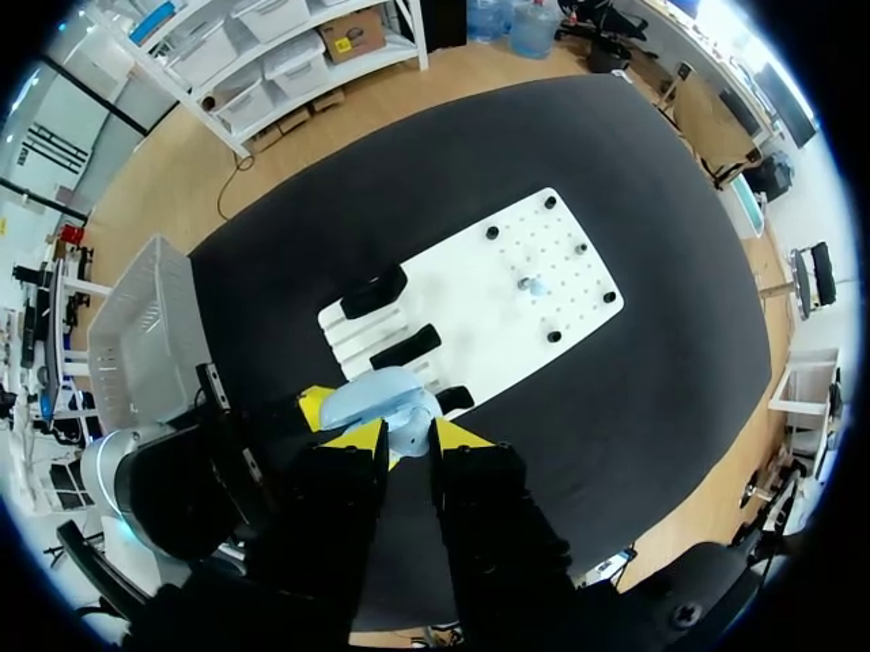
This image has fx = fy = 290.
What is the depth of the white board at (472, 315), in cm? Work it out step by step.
True size ≈ 15.7 cm
Opposite edges: (433, 247), (512, 385)
Size in the image = sqrt((512 - 433)^2 + (385 - 247)^2) = 159 px
Depth = focal length * true size / size in the image = 290 * 15.7 / 159 = 28.6 cm
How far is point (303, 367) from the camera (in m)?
0.292
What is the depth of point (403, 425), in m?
0.108
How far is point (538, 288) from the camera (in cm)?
25.2
